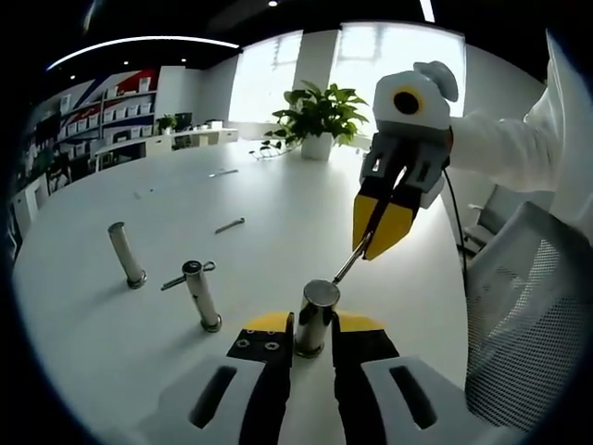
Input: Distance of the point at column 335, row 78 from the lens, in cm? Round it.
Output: About 216 cm
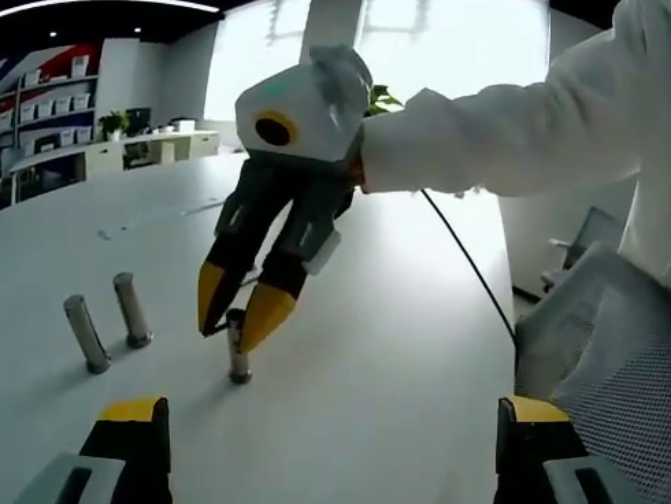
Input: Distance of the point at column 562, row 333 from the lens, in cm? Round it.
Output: About 25 cm
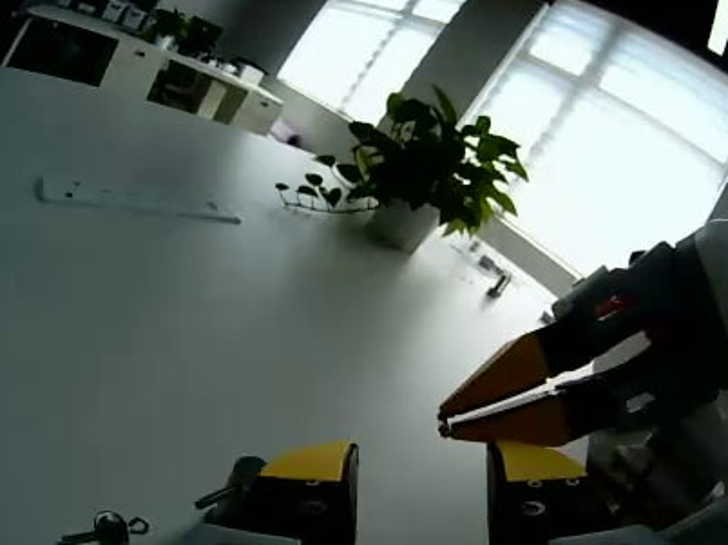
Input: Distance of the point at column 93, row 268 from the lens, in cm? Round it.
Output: About 27 cm
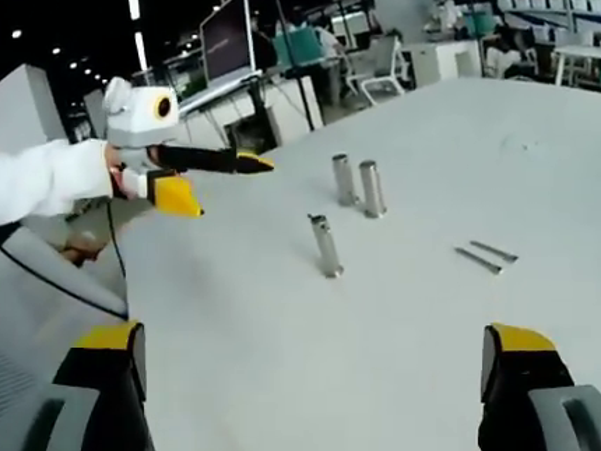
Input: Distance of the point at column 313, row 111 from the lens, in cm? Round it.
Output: About 219 cm
